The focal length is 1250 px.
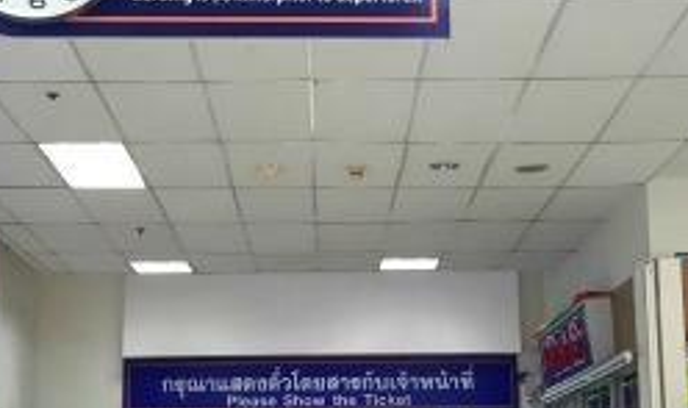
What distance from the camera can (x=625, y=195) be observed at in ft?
27.7

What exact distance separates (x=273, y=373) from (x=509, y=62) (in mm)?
5577

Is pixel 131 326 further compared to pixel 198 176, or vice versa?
pixel 131 326

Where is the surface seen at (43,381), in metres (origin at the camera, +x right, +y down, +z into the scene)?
(-2.67, 1.58, 10.94)

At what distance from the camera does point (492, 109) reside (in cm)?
666

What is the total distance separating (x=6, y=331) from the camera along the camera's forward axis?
989 centimetres

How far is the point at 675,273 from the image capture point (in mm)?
7675

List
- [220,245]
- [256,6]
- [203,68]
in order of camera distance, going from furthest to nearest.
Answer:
[220,245] → [203,68] → [256,6]

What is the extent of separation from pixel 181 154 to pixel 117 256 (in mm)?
3099

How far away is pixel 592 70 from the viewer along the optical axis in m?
6.11

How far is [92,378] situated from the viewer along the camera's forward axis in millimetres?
10964

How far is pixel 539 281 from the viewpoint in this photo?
36.7 feet

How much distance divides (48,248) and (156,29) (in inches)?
277

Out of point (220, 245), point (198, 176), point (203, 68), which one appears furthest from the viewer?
point (220, 245)

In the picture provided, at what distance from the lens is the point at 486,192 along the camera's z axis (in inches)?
329

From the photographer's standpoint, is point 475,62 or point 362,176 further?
point 362,176

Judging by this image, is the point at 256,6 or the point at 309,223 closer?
the point at 256,6

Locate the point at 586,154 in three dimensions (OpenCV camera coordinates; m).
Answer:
(1.44, -0.29, 7.47)

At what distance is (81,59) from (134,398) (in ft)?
18.5

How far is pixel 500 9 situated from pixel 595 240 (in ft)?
14.1

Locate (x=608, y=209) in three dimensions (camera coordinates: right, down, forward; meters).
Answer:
(1.86, 0.04, 8.81)

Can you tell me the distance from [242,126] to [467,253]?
3.89m

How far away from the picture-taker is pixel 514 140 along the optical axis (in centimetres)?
720
